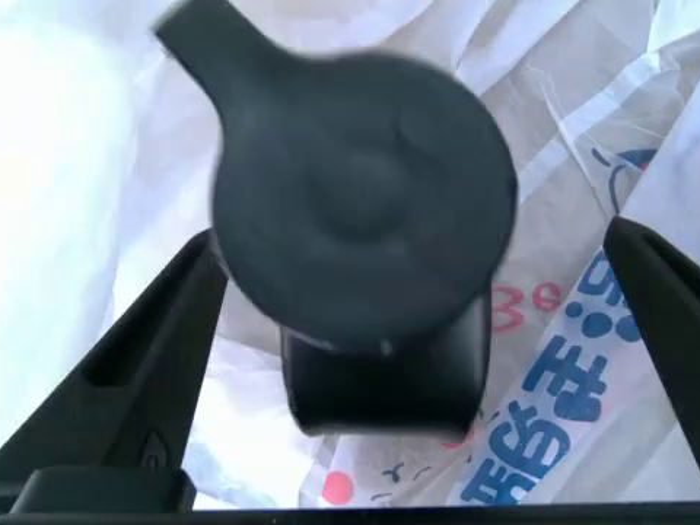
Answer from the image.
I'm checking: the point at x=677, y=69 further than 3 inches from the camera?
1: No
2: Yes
2
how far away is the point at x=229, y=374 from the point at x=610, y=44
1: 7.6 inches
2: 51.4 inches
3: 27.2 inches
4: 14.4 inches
1
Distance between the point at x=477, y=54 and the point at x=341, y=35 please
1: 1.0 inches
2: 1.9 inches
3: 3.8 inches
2
